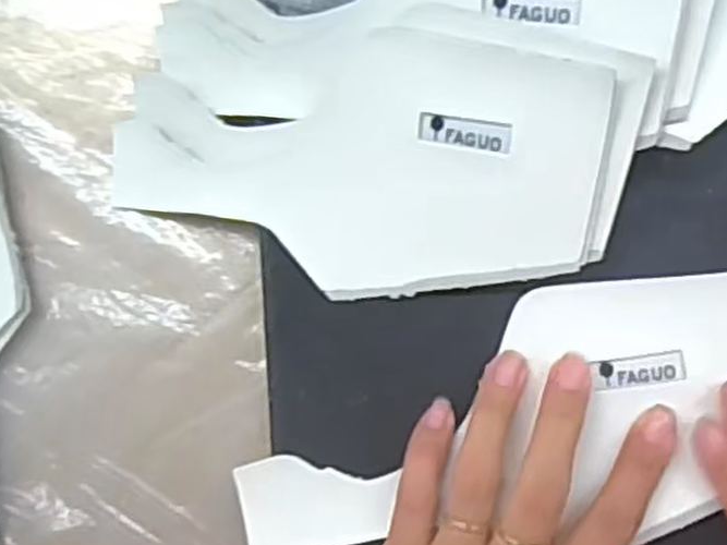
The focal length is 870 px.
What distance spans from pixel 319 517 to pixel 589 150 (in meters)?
0.17

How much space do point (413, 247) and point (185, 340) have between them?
115mm

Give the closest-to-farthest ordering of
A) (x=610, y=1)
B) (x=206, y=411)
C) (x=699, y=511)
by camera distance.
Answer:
(x=610, y=1) < (x=699, y=511) < (x=206, y=411)

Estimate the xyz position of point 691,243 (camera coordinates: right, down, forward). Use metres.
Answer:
(0.123, -0.011, 0.318)

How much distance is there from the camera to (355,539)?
34.8 cm

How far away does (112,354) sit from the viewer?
0.39 m

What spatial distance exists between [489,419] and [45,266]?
8.25 inches

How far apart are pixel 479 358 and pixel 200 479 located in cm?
13.6

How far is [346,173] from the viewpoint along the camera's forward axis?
33.5cm

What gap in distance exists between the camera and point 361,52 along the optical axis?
1.056 ft

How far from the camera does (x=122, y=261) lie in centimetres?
39.1

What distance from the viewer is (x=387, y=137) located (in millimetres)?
325

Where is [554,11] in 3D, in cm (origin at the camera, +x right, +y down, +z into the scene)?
(6.7, -9.1, 29.3)

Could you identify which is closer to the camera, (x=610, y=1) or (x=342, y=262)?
(x=610, y=1)

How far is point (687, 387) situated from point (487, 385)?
2.88 inches

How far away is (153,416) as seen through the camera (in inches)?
15.32

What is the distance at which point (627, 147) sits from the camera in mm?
293

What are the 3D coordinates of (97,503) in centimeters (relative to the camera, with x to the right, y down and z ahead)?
(-11.4, 9.9, 39.6)

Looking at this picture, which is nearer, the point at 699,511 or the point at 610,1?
the point at 610,1

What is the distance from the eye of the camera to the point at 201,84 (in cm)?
36.1

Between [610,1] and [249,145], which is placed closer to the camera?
[610,1]

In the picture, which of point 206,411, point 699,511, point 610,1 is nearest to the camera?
point 610,1

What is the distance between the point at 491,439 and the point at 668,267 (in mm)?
92
